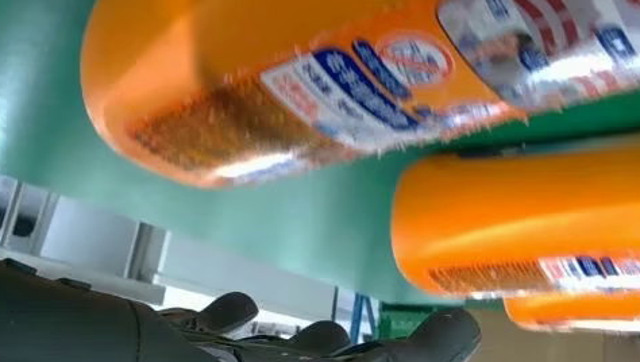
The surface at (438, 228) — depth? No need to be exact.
It's about 0.28 metres away.
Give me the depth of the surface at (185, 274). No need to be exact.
The camera is 1.35 metres from the surface at (185, 274).
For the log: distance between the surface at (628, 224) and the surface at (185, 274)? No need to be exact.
Just about 1.22 metres.
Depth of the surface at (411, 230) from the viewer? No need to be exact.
Approximately 0.29 metres.
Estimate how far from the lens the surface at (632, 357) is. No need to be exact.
The depth is 0.69 metres.
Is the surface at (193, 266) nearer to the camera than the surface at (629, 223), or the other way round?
The surface at (629, 223), it seems.
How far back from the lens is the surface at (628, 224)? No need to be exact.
Depth: 0.23 metres.
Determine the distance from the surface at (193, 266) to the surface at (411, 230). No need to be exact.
Estimated: 1.13 metres.
